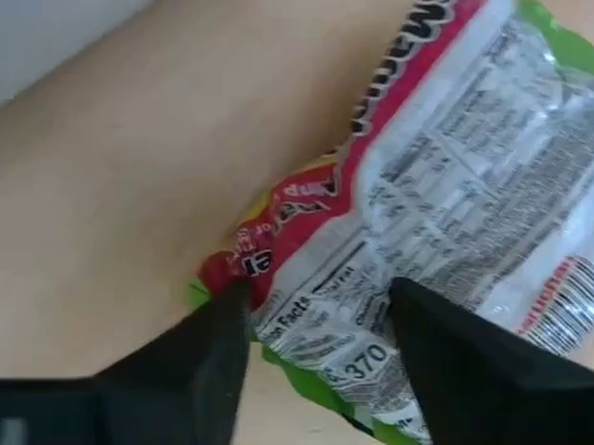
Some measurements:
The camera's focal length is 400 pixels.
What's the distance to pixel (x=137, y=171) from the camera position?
About 4.3 inches.
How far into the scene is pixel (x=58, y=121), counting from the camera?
About 4.0 inches.
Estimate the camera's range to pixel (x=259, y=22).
About 4.6 inches.
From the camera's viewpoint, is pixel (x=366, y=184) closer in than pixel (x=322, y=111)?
Yes.
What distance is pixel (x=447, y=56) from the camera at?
About 3.7 inches.
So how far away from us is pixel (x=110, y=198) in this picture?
About 4.2 inches.
